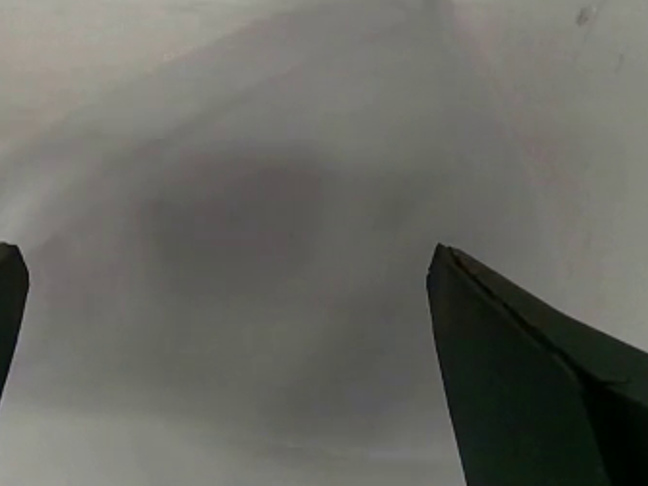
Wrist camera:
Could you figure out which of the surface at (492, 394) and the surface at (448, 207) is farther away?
surface at (448, 207)
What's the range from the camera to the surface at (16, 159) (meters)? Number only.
0.200
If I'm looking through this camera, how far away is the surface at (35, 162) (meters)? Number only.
0.200
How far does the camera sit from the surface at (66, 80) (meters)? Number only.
0.192
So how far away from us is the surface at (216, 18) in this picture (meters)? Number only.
0.187
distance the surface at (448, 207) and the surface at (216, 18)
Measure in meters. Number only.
0.079
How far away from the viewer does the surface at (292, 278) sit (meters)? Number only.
0.212
